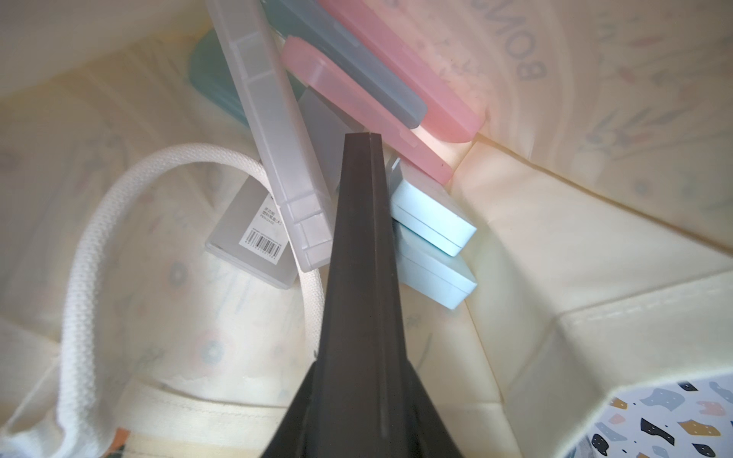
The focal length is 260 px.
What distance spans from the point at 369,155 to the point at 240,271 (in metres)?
0.13

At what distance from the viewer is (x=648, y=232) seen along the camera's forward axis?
0.372ft

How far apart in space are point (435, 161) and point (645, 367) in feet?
0.67

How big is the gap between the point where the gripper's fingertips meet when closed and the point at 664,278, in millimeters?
118

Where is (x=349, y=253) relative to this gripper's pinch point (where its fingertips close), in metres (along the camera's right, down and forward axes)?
(-0.005, -0.042, 0.001)

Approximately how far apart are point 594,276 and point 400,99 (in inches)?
7.56

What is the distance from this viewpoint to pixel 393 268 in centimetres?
9.4

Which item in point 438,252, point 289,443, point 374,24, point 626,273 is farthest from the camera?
point 374,24

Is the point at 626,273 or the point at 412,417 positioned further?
the point at 626,273

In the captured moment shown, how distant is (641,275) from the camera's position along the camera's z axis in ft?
0.33

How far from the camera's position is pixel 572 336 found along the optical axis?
100 millimetres

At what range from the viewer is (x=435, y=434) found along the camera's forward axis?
62 millimetres

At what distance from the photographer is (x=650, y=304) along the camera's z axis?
93 mm

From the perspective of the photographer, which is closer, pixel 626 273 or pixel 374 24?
pixel 626 273

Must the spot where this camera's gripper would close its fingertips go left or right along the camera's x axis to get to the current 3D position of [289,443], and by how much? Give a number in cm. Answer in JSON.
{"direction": "left", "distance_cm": 1.7}

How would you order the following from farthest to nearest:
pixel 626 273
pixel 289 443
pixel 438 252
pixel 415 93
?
pixel 415 93 → pixel 438 252 → pixel 626 273 → pixel 289 443

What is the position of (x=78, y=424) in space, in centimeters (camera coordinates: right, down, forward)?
(-10.0, 6.5, 9.1)

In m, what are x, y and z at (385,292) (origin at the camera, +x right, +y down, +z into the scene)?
(0.008, 0.020, 0.086)

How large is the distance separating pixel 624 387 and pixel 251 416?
0.595 feet

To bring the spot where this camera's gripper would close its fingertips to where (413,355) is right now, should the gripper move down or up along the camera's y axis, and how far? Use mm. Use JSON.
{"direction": "down", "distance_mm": 26}

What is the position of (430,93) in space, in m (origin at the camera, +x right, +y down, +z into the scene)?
(0.065, -0.117, 0.241)

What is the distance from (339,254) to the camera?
95 millimetres

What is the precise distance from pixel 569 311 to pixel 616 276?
0.076 ft

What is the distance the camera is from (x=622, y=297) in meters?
0.10

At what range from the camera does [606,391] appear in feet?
0.28

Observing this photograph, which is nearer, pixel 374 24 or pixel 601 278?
pixel 601 278

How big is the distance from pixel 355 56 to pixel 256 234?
159 mm
